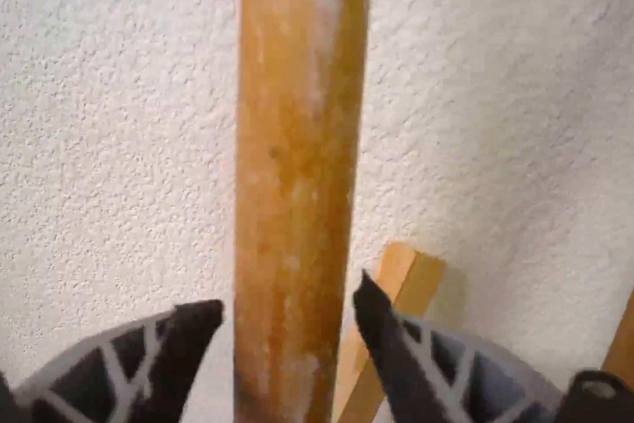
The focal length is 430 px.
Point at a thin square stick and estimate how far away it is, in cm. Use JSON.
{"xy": [408, 277], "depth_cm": 17.4}
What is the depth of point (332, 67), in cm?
7.5
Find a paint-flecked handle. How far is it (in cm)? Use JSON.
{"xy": [295, 128], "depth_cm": 7.7}
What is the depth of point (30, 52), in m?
0.175
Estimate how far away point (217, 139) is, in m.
0.182
